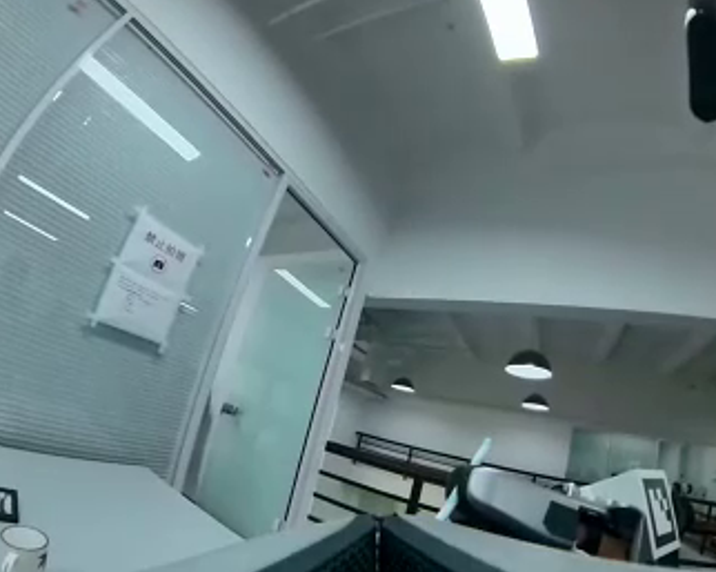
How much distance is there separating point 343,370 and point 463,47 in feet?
7.832

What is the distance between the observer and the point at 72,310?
3.318ft

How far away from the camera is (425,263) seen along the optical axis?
2539mm

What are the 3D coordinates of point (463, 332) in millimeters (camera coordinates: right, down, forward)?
(1816, 771, 5561)

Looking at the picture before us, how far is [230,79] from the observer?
1.566 metres

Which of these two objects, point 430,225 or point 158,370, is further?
point 430,225

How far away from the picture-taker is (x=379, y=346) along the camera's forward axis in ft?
20.542

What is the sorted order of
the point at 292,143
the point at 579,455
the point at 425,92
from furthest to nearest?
the point at 579,455 → the point at 425,92 → the point at 292,143

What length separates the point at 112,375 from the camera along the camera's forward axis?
3.663 ft

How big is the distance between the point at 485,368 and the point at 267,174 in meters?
5.327

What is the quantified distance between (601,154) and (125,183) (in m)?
3.077

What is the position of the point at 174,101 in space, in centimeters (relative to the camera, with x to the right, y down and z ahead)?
(-79.3, -83.1, 134.7)

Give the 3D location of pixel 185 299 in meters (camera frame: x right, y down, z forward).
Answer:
(-0.753, 0.039, 1.401)

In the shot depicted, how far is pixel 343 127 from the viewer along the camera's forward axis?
2377mm

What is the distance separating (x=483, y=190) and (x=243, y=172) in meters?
1.867

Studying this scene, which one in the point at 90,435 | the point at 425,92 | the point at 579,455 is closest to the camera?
the point at 90,435

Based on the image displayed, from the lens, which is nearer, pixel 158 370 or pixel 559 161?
pixel 158 370

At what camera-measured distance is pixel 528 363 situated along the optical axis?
3.292m

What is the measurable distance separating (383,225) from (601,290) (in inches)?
68.31

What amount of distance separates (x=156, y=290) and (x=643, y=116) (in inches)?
132.58

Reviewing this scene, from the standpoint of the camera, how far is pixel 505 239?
2.320 metres

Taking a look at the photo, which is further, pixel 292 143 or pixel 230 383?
pixel 292 143

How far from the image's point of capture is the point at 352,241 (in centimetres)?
249.5
